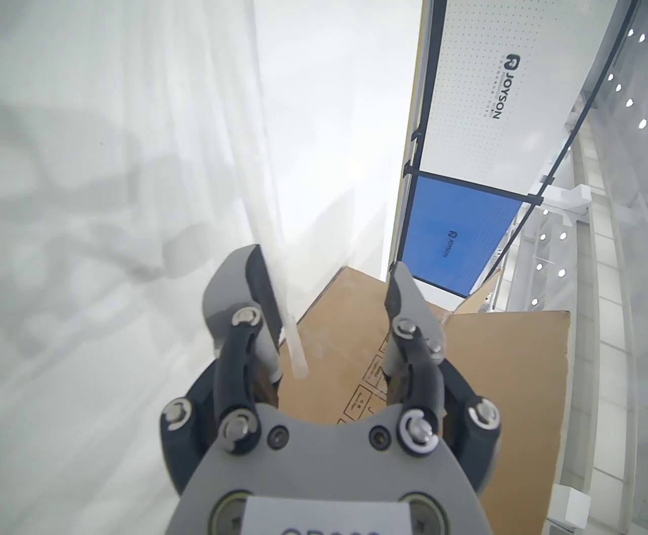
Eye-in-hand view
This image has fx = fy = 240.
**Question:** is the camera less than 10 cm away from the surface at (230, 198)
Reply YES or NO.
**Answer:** NO.

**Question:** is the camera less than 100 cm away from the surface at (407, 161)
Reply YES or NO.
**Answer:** NO.

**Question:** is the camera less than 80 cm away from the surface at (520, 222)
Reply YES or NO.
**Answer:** NO.

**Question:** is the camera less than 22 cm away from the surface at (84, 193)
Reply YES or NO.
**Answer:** YES.

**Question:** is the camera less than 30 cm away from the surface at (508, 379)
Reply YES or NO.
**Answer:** YES.

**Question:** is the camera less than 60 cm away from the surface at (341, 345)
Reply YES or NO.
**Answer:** YES.

